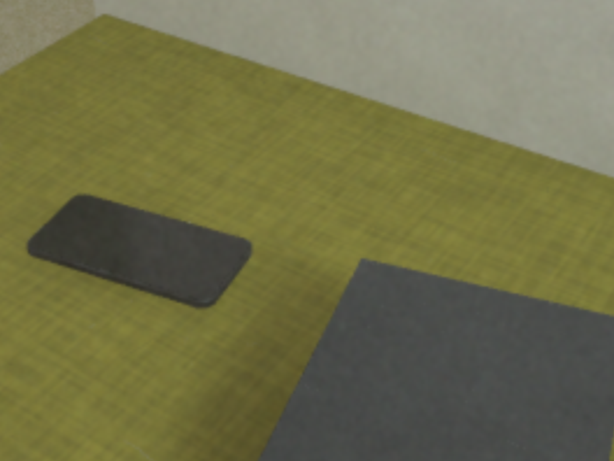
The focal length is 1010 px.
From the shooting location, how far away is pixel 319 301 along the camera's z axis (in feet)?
2.21

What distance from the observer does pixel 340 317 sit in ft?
1.81

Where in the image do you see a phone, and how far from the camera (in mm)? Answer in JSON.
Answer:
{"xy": [143, 250], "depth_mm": 704}

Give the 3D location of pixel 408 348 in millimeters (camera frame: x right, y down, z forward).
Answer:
(53, 62, 534)

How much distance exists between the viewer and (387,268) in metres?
0.58

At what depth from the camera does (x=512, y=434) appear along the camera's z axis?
0.49 m

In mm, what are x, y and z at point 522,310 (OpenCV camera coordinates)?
(116, 44, 556)

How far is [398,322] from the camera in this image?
0.55 metres

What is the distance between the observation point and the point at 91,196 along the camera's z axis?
75.4 centimetres

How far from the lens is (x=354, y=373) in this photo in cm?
51.9

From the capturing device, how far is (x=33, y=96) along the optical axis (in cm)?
88.3
